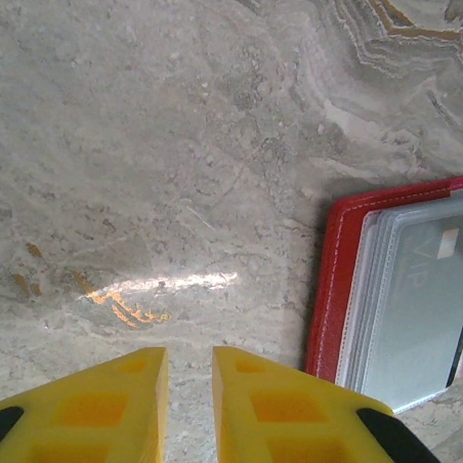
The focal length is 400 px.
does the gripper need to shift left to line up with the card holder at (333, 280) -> No.
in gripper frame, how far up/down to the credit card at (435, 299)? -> Down by 2.3 centimeters.
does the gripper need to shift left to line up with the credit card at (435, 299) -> No.
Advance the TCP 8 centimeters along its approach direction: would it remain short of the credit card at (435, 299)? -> No.
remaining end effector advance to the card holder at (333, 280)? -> 4.4 centimeters.
